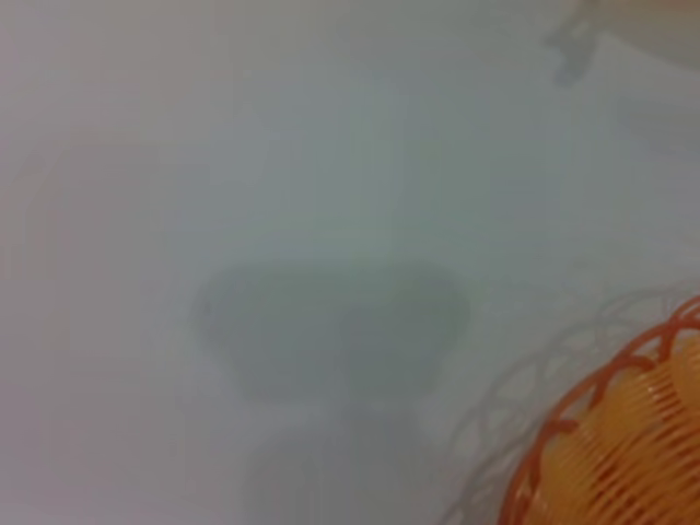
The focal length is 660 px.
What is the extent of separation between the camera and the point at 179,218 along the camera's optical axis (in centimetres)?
30.7

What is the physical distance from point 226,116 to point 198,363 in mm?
132

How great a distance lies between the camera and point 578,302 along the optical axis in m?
0.271

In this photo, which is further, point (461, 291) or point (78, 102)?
point (78, 102)

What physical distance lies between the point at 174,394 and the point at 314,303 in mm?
67

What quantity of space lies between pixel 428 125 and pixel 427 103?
0.014m

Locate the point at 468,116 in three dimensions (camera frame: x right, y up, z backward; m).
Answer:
(0.061, 0.073, -0.324)

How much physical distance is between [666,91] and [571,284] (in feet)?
0.395

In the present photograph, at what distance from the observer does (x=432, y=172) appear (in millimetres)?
310

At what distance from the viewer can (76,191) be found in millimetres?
320

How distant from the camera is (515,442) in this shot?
245 millimetres

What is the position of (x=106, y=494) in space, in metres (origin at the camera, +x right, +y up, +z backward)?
(-0.087, -0.085, -0.248)

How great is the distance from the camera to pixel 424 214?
298 mm

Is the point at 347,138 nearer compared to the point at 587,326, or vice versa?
the point at 587,326

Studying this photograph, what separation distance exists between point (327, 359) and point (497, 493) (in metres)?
0.080

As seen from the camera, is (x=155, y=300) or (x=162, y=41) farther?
(x=162, y=41)

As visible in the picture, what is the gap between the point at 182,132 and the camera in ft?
1.093

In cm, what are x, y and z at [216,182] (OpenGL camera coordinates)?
(-6.0, 4.0, -31.6)

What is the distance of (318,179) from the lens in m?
0.313

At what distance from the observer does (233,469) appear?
0.248m

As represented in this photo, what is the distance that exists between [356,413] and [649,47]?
238 mm
